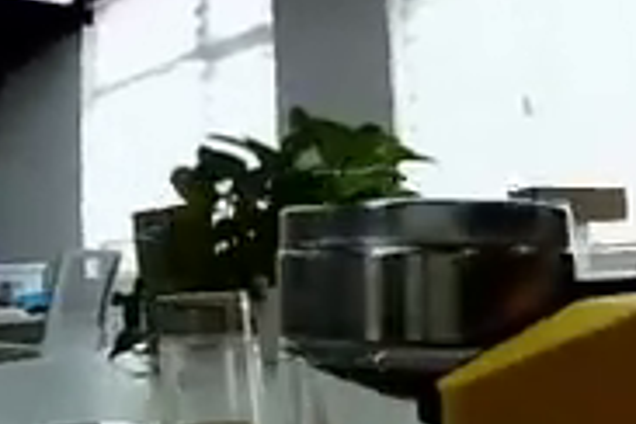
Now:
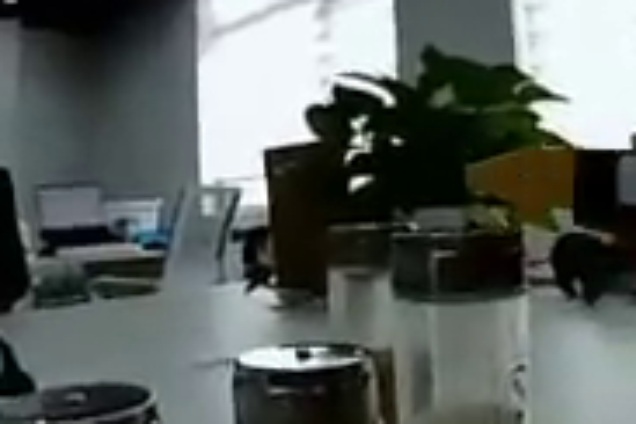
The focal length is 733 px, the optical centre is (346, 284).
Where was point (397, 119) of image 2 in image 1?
[261, 182]
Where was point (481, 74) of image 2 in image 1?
[346, 136]
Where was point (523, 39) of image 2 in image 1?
[401, 100]
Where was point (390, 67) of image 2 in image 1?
[265, 129]
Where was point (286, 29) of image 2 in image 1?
[170, 90]
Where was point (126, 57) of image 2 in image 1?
[13, 116]
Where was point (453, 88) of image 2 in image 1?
[319, 150]
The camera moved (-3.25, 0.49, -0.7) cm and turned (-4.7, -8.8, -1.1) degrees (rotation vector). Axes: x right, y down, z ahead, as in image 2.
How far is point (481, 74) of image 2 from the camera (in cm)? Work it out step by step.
Same point in image 1: (346, 136)
Lens distortion: too large to triangulate
Estimated depth ≈ 99.5 cm
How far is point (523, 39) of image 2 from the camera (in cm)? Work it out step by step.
Same point in image 1: (401, 100)
Lens distortion: too large to triangulate
Estimated depth ≈ 267.6 cm
